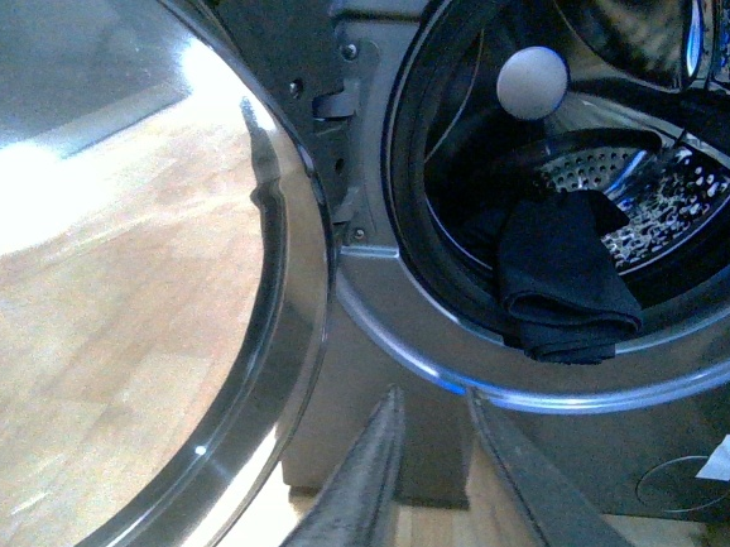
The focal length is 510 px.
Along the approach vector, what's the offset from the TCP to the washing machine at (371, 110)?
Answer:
33.4 cm
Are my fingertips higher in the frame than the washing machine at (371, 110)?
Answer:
No
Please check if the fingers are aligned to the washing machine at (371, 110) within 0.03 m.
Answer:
Yes
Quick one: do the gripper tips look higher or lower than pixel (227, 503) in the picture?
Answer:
Higher
